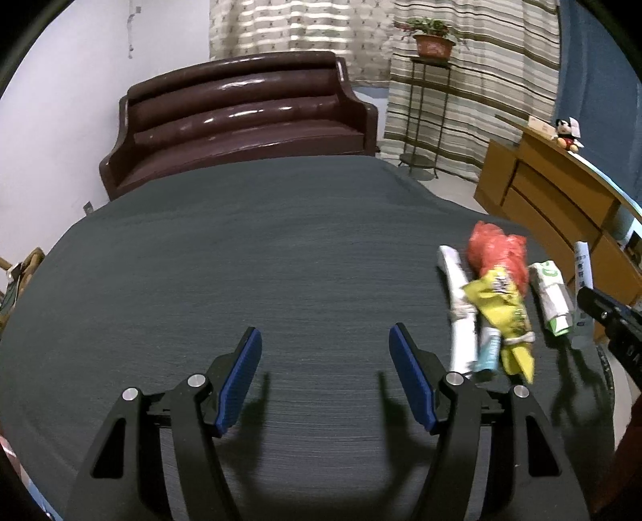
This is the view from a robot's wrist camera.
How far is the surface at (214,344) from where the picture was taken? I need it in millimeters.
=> 147
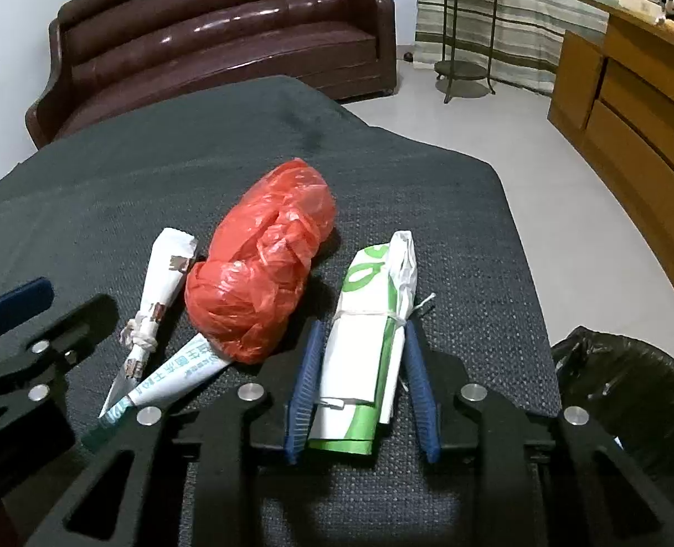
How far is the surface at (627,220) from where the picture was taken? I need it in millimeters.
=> 867
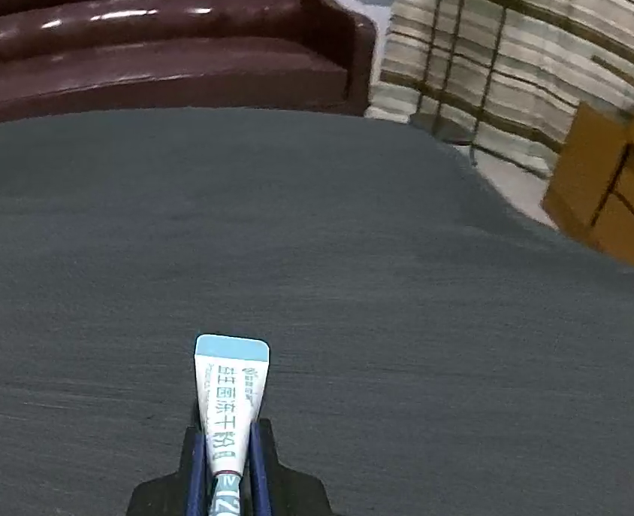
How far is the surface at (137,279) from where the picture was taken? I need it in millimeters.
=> 201
